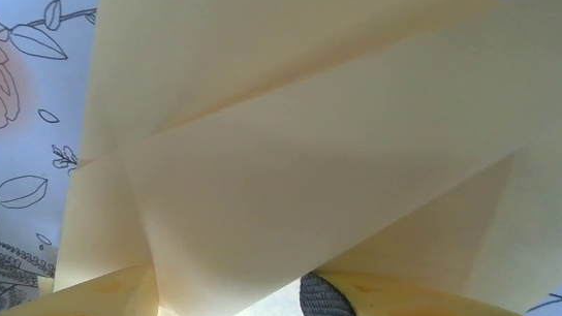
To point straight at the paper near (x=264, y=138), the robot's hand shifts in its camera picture up.
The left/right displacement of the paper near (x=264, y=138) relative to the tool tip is 0.4 cm right.
